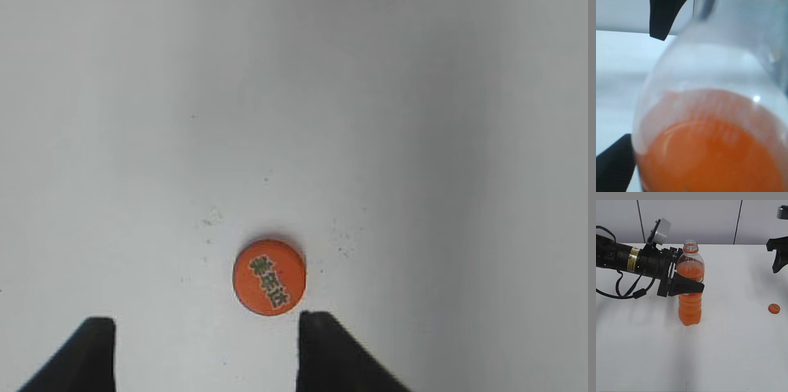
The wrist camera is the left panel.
### left/right distance from the fingertips to the cap at <271, 277>
(in mm)
Right by 26mm

### How far past the fingertips, in the pointing direction, is the cap at <271, 277>? (in mm)
Around 108mm

